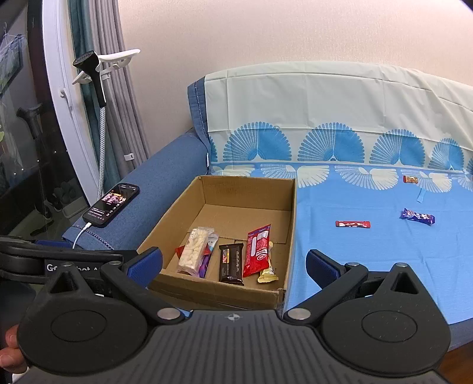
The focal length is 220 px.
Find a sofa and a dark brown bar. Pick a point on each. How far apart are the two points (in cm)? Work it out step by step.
Sofa: at (165, 177), depth ≈ 63.2 cm
Dark brown bar: at (231, 262), depth ≈ 45.2 cm
Gap in the image plane ≈ 27.8 cm
Depth gap = 63.2 - 45.2 = 18.0 cm
Straight-line distance = sqrt(gap in the image plane^2 + depth gap^2) = sqrt(27.8^2 + 18.0^2) = 33.1 cm
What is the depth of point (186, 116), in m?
1.07
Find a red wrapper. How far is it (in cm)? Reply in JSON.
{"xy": [258, 253], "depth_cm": 44.9}
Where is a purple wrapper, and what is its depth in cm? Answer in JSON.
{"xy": [417, 216], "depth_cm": 49.2}
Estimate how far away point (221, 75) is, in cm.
78.8
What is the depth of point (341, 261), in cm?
46.0
